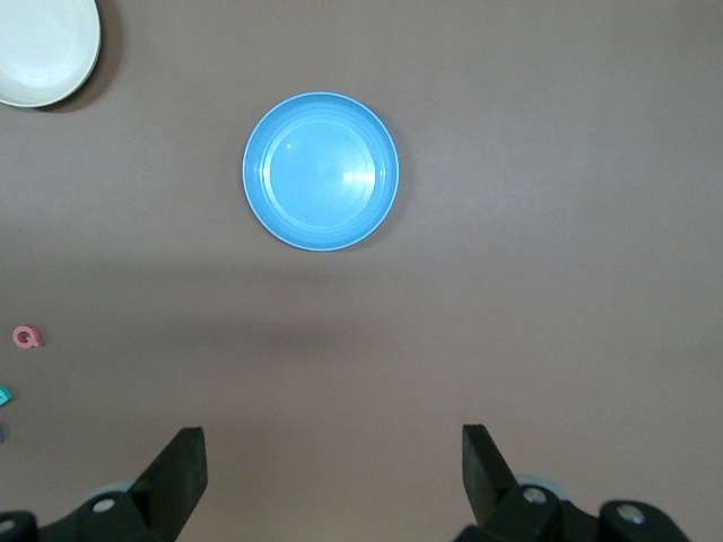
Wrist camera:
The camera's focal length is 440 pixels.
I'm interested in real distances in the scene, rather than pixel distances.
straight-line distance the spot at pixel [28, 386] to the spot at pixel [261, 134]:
501 millimeters
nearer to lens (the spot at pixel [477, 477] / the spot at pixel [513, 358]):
the spot at pixel [477, 477]
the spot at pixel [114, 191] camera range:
589 millimeters
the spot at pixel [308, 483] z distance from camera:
633 millimeters
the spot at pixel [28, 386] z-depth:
631 millimeters
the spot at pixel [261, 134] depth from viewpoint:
550 millimeters
